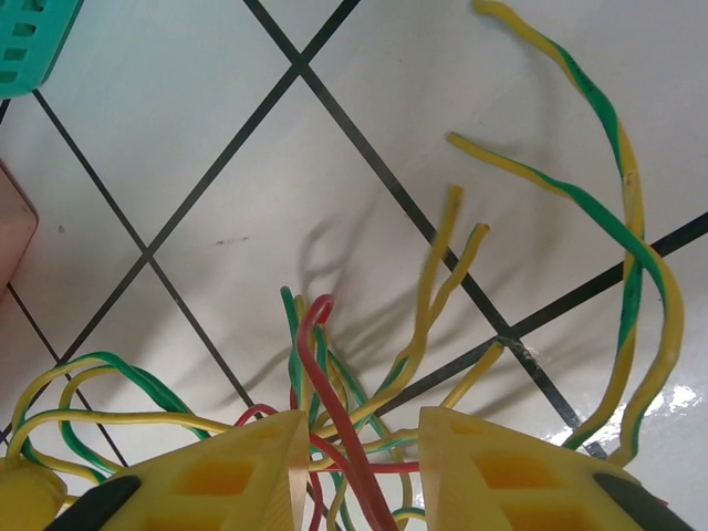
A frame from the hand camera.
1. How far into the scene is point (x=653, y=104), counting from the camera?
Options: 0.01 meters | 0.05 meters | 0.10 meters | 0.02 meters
0.10 meters
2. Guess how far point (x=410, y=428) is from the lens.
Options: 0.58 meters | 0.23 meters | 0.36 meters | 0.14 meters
0.14 meters
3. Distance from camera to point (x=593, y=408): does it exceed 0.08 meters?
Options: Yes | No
Yes
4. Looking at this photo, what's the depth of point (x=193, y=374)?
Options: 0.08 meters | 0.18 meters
0.18 meters
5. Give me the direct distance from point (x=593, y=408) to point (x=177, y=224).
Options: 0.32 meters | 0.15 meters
0.15 meters
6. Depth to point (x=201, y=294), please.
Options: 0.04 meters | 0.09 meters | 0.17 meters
0.17 meters
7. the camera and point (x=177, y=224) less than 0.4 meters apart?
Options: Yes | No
Yes
